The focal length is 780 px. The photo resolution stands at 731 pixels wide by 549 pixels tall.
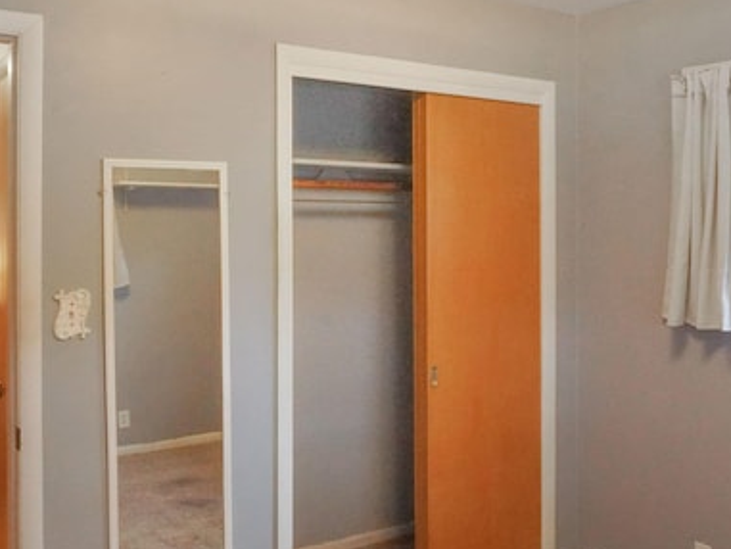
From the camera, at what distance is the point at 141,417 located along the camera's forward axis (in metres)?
2.45

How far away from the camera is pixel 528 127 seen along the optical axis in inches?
125

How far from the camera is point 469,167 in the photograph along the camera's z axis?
3.03 meters

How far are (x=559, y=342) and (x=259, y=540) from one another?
1491 mm

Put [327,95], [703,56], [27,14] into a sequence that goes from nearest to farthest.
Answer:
[27,14] < [703,56] < [327,95]

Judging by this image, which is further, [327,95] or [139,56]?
[327,95]

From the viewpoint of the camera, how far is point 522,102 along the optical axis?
3.16 meters

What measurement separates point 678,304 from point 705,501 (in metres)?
0.75

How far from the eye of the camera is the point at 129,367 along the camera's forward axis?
2403 mm

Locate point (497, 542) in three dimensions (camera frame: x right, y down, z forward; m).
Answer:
(0.54, 1.09, 3.17)

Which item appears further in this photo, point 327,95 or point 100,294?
point 327,95

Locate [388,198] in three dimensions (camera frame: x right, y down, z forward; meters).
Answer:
(0.11, -0.35, 3.60)

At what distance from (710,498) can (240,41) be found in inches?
91.7

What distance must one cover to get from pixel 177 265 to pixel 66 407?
529mm

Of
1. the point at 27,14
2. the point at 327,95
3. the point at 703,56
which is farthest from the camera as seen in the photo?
the point at 327,95

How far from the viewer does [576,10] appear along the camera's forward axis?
3.22 meters

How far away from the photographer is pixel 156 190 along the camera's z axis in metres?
2.41

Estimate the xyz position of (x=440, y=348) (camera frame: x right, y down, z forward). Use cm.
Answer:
(29, 28, 299)

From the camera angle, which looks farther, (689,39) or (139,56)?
(689,39)

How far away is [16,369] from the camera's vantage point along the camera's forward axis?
225 cm

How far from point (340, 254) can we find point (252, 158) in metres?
1.03

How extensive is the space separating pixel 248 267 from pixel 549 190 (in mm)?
1375

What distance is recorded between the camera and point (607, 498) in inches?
128
